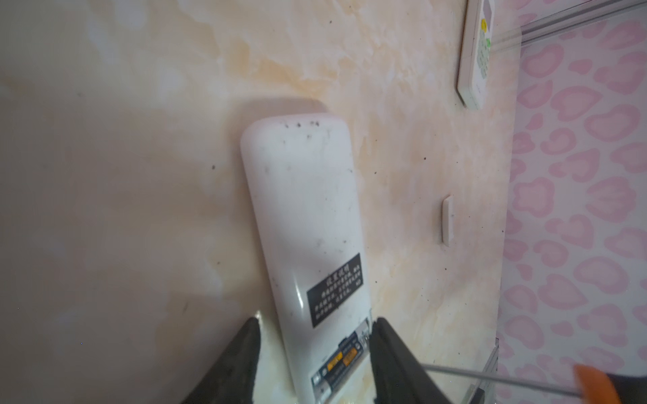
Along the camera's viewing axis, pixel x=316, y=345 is 98 mm out.
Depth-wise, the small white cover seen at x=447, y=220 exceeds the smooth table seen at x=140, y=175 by 175 mm.
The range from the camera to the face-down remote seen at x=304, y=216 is 90 mm.
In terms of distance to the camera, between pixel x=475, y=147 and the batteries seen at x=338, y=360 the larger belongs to pixel x=475, y=147.
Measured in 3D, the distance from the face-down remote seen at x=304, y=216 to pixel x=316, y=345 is 54 mm.
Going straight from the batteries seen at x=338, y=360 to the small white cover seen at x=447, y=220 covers 195 mm.
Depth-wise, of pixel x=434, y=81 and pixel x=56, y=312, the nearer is pixel x=56, y=312.
